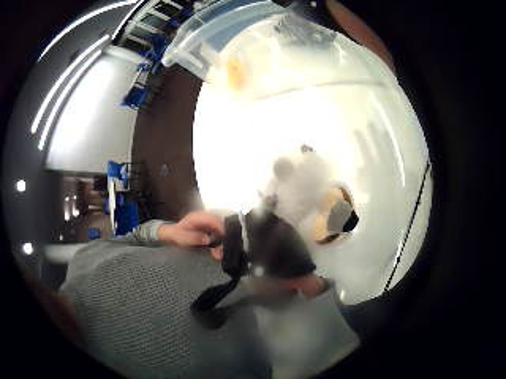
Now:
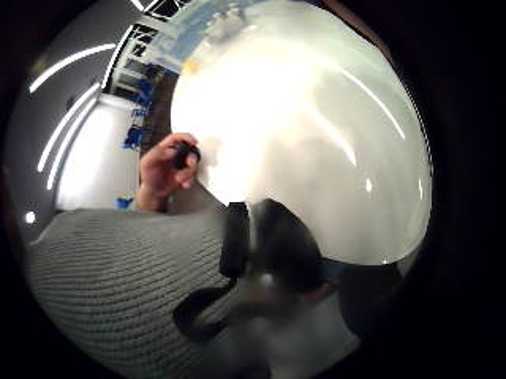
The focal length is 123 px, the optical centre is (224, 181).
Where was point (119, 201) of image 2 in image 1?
[110, 164]
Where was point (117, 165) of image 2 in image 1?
[113, 122]
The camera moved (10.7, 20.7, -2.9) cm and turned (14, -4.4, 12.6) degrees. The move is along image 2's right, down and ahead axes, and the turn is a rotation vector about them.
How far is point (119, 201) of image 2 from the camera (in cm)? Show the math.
Same point in image 1: (110, 164)
Lens distortion: too large to triangulate
Depth ≈ 202.7 cm
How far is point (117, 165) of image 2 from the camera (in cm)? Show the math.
Same point in image 1: (113, 122)
Lens distortion: too large to triangulate
Depth ≈ 332.8 cm
